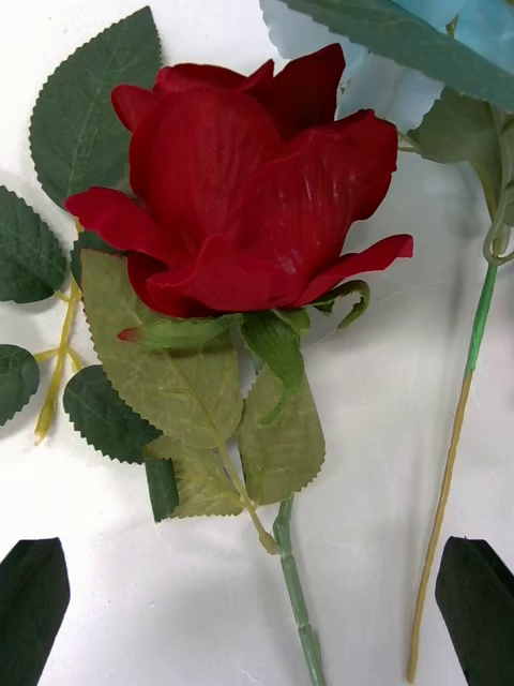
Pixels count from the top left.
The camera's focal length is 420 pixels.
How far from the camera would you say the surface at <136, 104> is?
101 mm.

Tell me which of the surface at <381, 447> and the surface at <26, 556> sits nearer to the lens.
The surface at <26, 556>.

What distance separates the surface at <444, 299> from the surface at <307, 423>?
82 mm.

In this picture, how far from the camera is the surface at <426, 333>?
167 mm.

